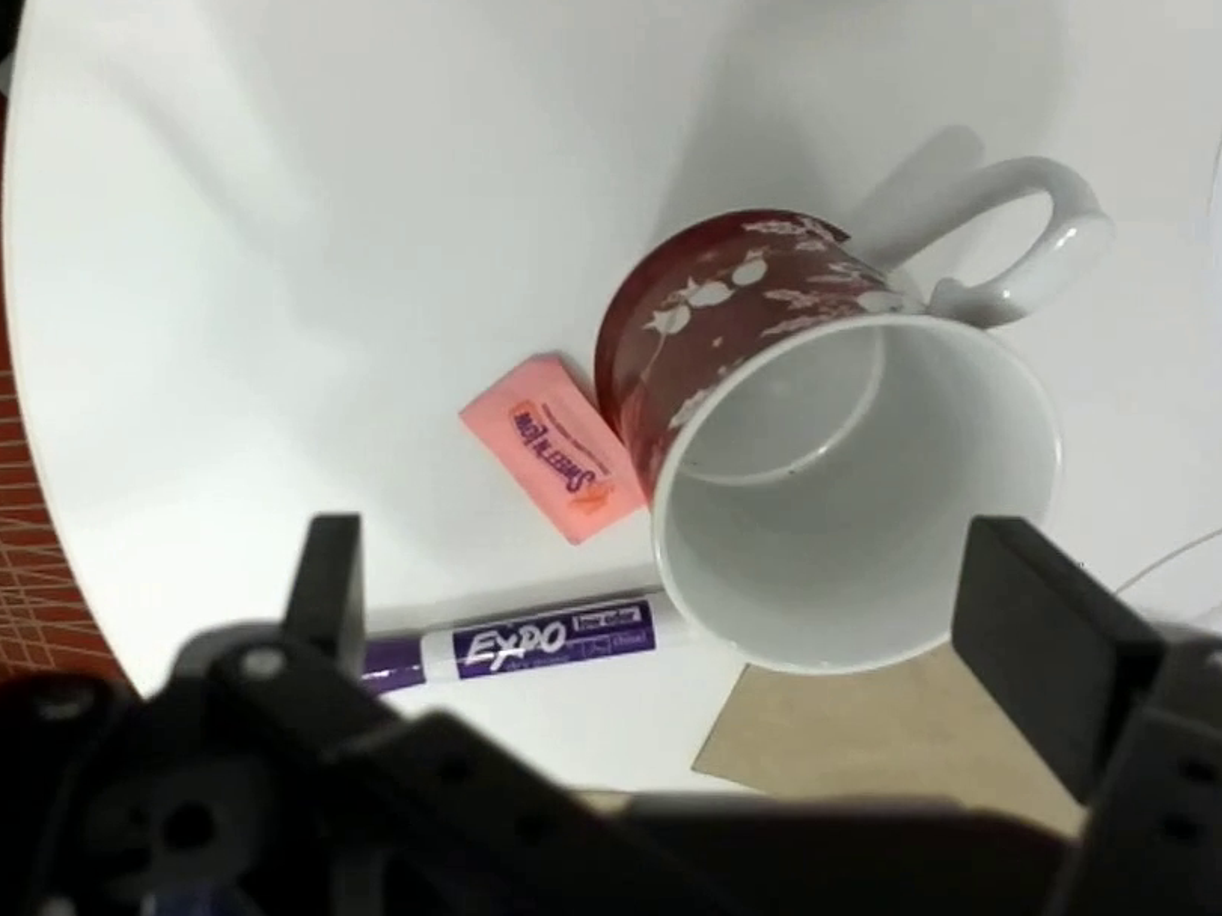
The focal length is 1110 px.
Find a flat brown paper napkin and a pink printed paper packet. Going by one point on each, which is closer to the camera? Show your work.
Flat brown paper napkin: at (879, 726), depth ≈ 39.5 cm
Pink printed paper packet: at (550, 449), depth ≈ 33.5 cm
Comparison: 33.5 < 39.5
Closer: pink printed paper packet
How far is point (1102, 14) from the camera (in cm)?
29.5
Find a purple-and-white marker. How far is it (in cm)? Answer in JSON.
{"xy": [540, 642], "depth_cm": 35.5}
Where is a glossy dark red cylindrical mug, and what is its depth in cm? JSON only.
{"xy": [832, 427], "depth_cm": 34.1}
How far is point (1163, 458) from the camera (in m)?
0.358
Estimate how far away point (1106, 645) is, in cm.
12.5
